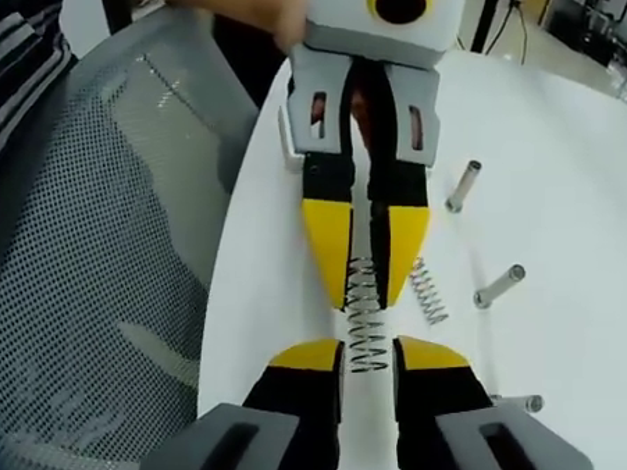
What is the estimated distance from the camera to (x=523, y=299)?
0.20m

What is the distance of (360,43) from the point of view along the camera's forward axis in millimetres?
120

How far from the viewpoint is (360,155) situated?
28.9cm

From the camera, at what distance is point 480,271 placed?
0.22m

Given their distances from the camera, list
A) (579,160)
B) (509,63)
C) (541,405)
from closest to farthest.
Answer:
(541,405) → (579,160) → (509,63)

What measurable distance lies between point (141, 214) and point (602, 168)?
1.890 ft

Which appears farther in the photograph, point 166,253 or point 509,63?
point 509,63

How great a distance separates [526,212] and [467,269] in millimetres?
105

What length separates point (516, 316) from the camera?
7.58 inches

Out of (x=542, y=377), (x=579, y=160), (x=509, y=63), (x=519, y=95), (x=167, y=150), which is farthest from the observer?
(x=509, y=63)

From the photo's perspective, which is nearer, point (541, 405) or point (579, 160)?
point (541, 405)

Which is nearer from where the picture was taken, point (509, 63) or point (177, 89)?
point (177, 89)

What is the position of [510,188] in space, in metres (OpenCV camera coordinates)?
(0.208, -0.047, 0.259)

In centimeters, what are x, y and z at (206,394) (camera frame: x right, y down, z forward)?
(-8.1, 11.5, 18.2)

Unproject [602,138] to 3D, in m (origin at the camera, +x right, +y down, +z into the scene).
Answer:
(0.507, -0.165, 0.309)

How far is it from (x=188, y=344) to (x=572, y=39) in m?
5.46

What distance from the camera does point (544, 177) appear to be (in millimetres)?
266

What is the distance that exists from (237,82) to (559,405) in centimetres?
46.4

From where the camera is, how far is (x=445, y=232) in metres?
0.24

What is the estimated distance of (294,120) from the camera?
128mm

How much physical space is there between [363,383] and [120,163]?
0.24 meters

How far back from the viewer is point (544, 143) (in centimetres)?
29.6

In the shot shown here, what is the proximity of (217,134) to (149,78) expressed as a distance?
0.10 metres
